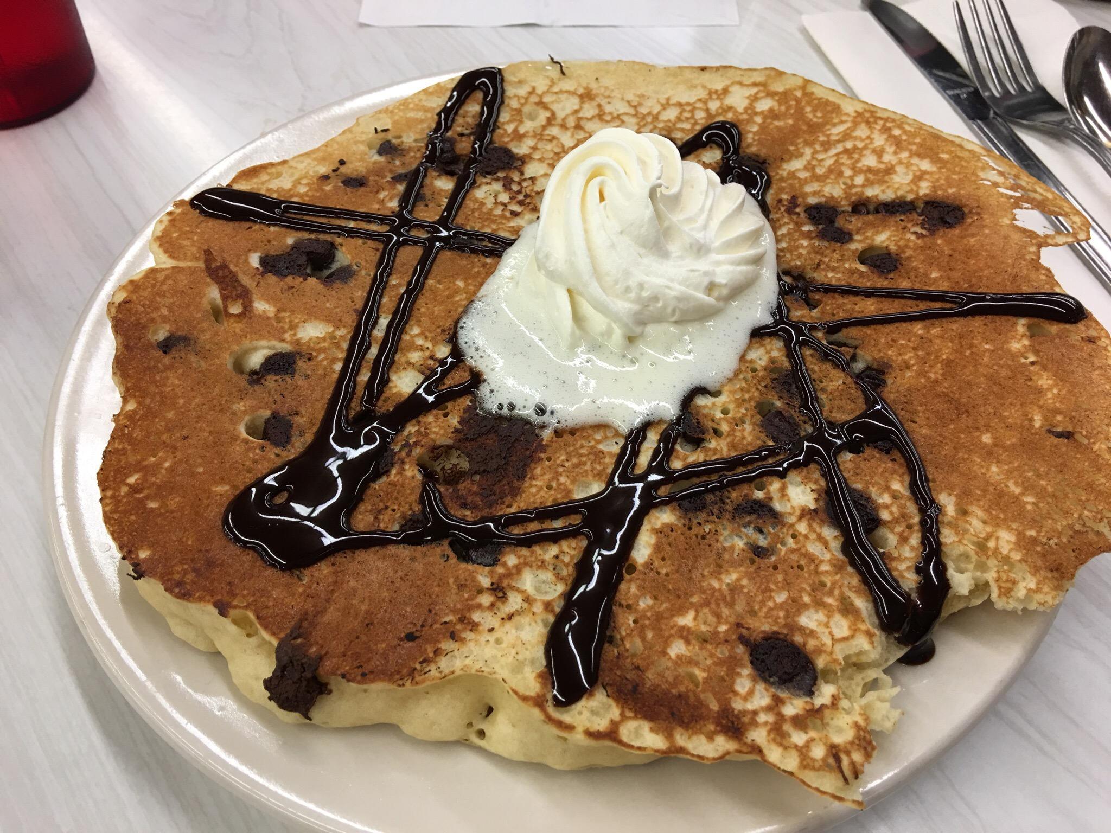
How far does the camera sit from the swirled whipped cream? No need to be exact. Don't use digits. Twenty-three centimetres
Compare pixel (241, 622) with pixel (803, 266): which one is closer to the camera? Pixel (241, 622)
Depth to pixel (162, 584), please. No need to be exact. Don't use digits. Twenty centimetres
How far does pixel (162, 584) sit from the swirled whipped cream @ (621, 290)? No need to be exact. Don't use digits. Eleven centimetres
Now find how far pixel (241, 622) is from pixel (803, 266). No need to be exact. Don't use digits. Fifteen centimetres
